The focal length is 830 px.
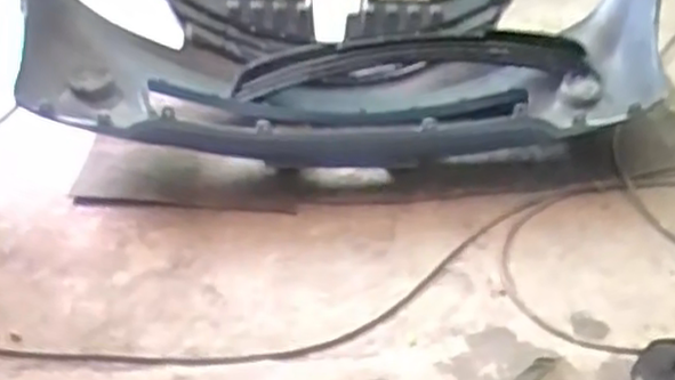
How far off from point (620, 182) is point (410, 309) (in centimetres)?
66.0

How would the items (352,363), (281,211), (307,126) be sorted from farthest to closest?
(307,126) > (281,211) > (352,363)

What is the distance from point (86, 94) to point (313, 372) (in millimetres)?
836

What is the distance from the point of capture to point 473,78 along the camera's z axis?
83.54 inches

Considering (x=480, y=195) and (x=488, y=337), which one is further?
(x=480, y=195)

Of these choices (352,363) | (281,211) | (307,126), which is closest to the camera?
(352,363)

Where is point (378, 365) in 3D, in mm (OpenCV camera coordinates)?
(83, 356, 1675)

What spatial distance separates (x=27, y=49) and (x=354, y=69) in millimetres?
778

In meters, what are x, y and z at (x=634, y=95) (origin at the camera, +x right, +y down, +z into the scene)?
(0.719, -0.229, 2.004)

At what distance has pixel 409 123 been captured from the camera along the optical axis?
199.3 centimetres

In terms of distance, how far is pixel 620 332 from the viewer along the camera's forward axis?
5.583 ft

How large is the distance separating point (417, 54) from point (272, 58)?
0.378m

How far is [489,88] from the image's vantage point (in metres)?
2.154

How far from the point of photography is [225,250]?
6.141 ft

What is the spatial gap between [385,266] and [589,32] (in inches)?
30.67

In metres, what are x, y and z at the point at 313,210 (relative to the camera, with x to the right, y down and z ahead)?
(-0.054, 0.046, 1.877)

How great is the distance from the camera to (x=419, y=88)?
214.9 cm

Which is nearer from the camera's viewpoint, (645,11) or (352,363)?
(352,363)

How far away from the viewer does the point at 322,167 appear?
6.499 ft

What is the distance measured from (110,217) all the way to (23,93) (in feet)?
1.079

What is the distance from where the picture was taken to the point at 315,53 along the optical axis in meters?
2.073

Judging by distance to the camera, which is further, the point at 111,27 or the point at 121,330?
the point at 111,27

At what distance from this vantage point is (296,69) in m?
2.149
